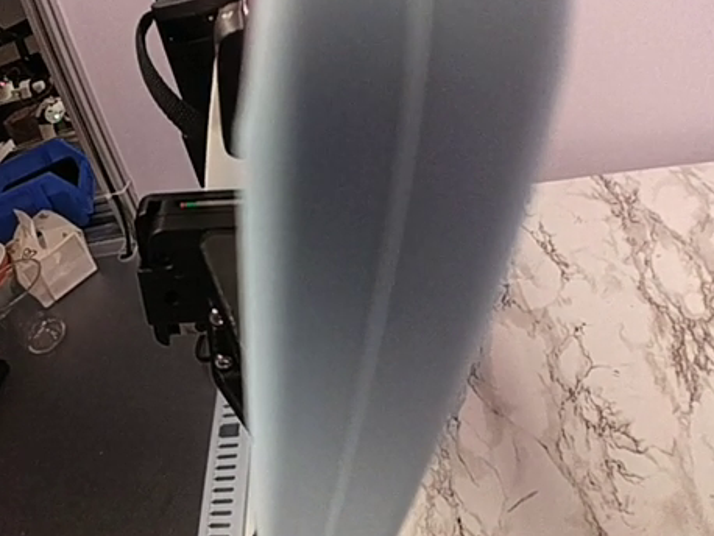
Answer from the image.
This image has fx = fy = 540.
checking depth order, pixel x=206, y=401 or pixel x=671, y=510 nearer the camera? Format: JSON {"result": "pixel x=671, y=510"}
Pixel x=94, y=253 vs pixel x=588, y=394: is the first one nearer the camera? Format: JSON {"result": false}
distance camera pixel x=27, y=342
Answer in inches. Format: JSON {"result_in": 22.7}
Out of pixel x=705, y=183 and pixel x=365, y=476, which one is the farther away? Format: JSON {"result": "pixel x=705, y=183"}
